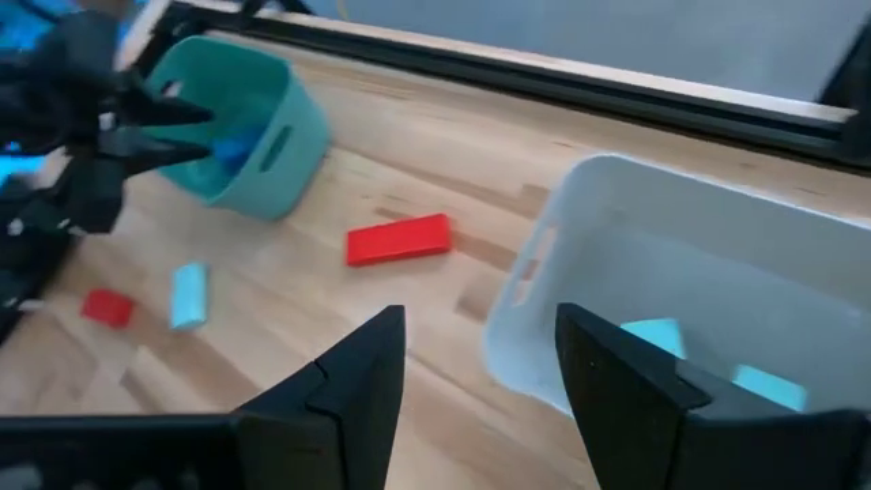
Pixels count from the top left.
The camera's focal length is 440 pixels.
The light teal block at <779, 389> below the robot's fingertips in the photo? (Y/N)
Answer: Y.
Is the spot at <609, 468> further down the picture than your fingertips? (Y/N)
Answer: Y.
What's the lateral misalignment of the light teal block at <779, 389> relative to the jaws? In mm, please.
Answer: 160 mm to the right.
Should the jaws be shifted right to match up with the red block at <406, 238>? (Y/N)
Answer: N.
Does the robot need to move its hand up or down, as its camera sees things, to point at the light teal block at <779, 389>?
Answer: Down.
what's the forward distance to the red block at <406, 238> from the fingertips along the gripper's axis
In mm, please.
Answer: 240 mm.
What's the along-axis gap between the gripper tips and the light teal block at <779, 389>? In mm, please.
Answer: 87 mm.
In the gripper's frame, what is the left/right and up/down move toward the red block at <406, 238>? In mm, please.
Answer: 42 mm to the left; 64 mm down.
